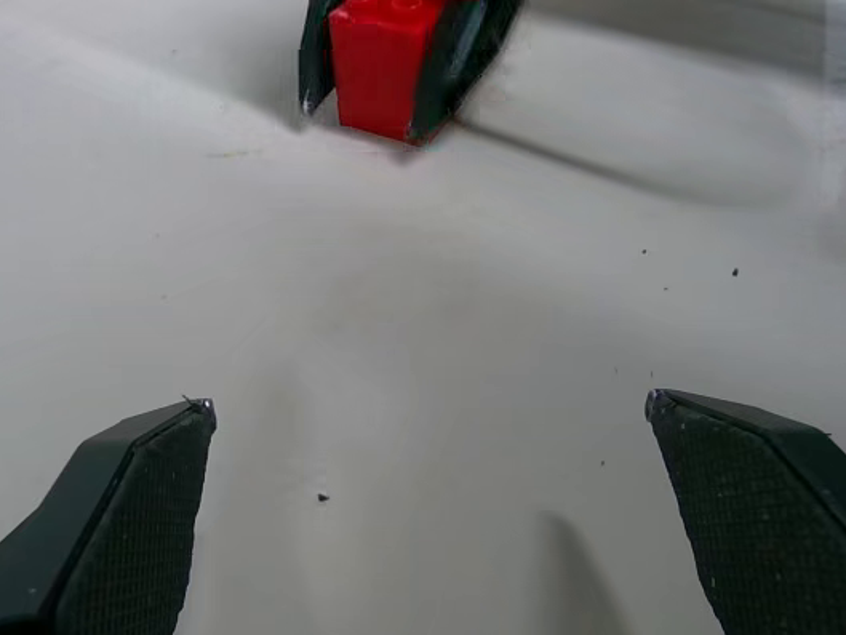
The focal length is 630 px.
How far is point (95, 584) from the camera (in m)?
0.062
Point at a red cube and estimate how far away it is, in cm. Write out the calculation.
Pixel: (381, 67)
Opposite edges: (333, 44), (419, 69)
Size in pixels = √((419 - 333)² + (69 - 44)²) = 90 px
Physical size ≈ 2.8 cm
Depth = focal length × physical size / size in pixels = 630 × 2.8 / 90 = 19.6 cm
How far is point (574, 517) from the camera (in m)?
0.126
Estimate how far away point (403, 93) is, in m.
0.193
